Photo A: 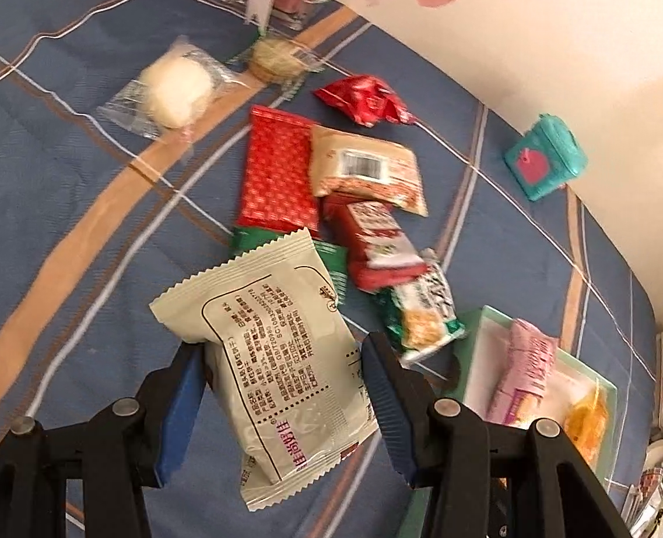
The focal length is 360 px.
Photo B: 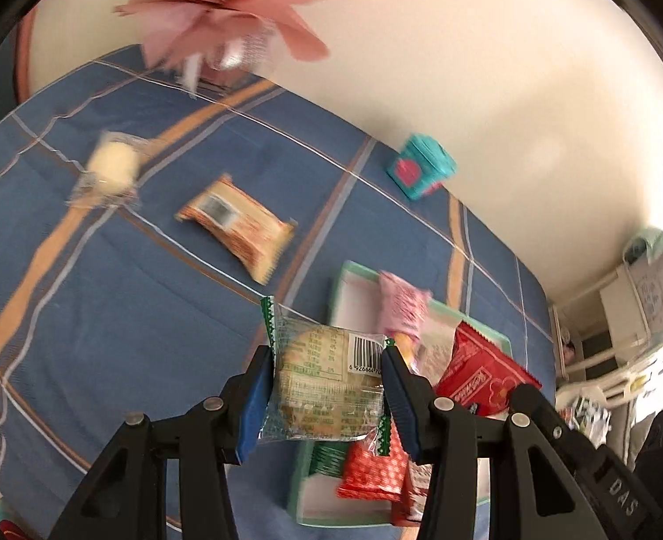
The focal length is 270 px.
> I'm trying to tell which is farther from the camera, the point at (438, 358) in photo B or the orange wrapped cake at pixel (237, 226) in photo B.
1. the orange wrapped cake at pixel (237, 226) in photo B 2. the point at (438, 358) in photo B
2
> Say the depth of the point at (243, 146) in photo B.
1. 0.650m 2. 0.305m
2
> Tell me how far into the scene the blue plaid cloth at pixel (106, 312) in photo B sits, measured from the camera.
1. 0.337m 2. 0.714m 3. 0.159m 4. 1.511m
3
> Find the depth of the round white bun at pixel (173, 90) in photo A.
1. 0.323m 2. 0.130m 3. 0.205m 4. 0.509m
3
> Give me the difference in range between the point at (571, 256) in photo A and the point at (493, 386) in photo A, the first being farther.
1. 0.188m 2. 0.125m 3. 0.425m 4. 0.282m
2
